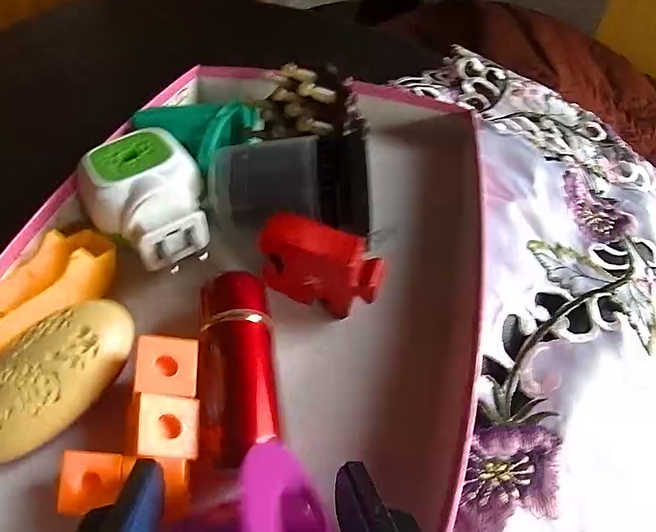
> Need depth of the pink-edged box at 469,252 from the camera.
Depth: 189mm.
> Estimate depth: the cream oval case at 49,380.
120mm, roughly.
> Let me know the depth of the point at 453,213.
230mm.
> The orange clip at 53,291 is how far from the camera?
About 148mm from the camera.
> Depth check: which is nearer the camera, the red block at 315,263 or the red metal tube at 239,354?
The closer one is the red metal tube.
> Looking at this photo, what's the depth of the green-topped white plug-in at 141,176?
About 170mm from the camera.
